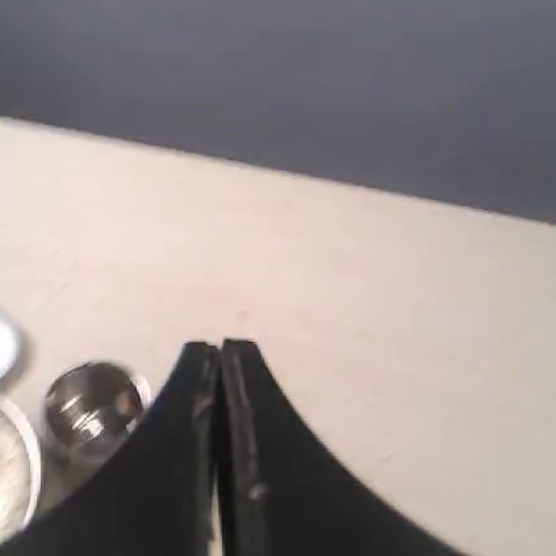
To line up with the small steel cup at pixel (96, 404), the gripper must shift left.
